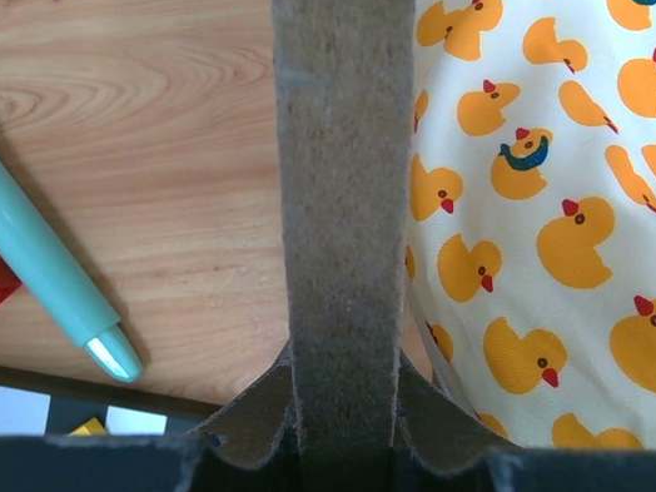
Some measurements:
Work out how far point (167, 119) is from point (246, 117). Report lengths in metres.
Best guess: 0.052 metres.
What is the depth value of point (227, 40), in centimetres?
Around 36.4 centimetres.
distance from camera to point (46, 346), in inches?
I'd estimate 14.4 inches.
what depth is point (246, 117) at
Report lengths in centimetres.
I'd estimate 36.4 centimetres.
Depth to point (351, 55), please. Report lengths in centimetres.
Around 5.4 centimetres.
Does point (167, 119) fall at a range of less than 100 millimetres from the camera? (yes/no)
No.
